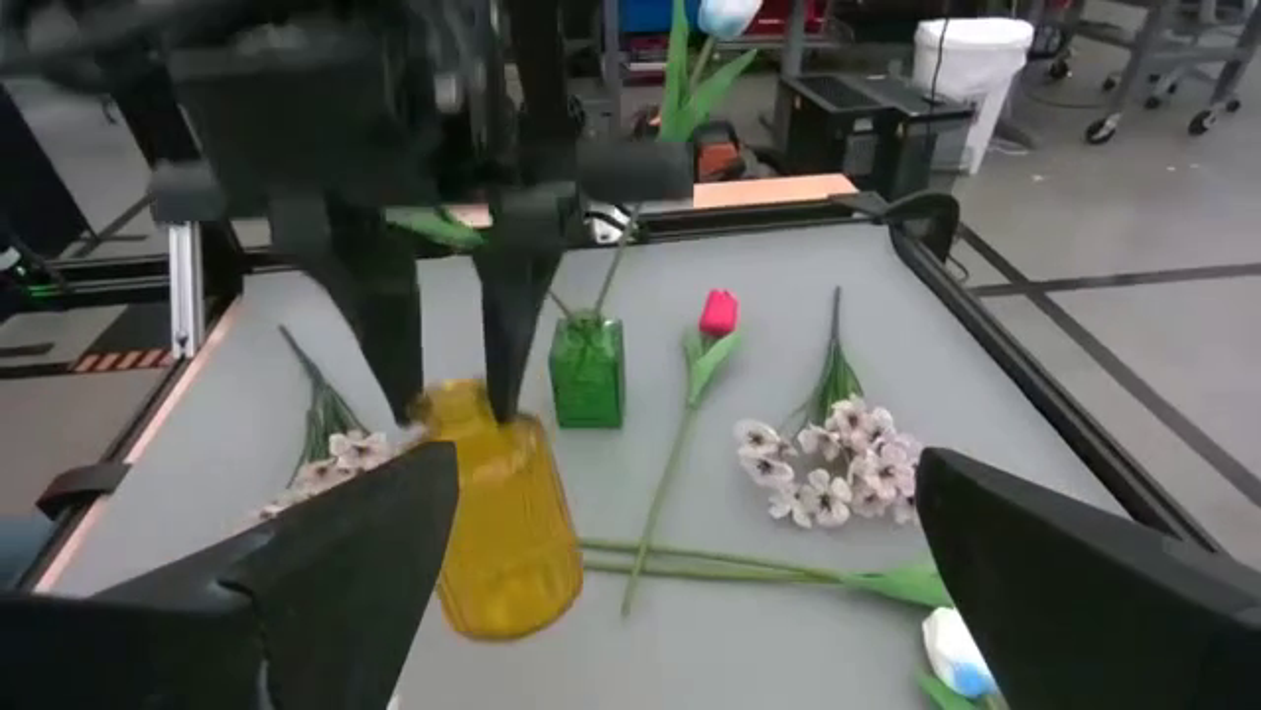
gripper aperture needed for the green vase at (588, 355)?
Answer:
54mm
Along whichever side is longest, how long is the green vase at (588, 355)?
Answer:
87mm
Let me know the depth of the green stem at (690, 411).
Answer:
505mm
